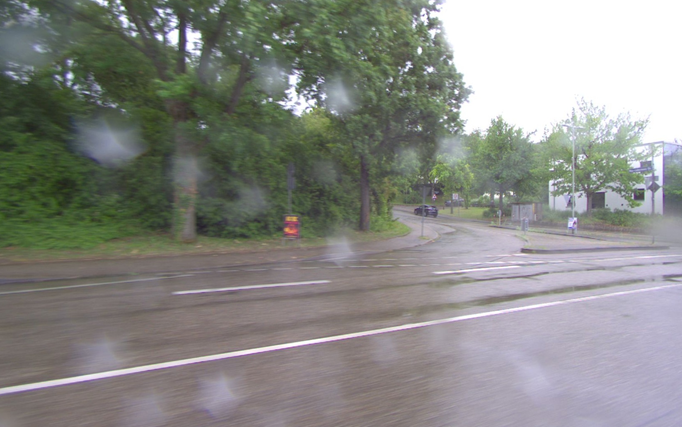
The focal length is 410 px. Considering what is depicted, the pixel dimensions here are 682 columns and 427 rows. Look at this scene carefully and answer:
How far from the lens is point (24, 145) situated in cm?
1388

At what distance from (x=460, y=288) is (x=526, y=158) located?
156 ft

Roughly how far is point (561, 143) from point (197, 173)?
132ft

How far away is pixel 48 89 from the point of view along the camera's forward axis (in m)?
15.0

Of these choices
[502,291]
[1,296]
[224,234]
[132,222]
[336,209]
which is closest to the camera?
[502,291]

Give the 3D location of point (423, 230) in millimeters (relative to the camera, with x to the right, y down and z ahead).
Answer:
(5880, 1131, 28819)

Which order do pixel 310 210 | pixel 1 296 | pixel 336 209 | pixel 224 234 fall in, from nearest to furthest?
pixel 1 296 < pixel 224 234 < pixel 336 209 < pixel 310 210

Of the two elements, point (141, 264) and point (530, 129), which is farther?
point (530, 129)

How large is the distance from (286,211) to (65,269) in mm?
7644

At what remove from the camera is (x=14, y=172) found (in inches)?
537

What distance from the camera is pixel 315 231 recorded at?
67.1ft

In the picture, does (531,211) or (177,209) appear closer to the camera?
(177,209)

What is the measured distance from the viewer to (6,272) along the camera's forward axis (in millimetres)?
9259

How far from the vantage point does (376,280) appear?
27.6 feet

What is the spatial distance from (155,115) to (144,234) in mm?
4679

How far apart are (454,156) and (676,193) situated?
2721 cm

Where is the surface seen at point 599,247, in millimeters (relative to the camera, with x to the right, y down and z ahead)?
(10615, 1364, 16327)

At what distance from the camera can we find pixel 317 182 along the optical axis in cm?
2190

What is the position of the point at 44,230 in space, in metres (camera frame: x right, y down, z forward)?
(-9.35, 0.52, 13.31)

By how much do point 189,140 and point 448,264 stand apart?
32.3 feet

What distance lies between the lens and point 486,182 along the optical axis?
173ft

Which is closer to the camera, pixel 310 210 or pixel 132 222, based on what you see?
pixel 132 222

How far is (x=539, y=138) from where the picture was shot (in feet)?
145
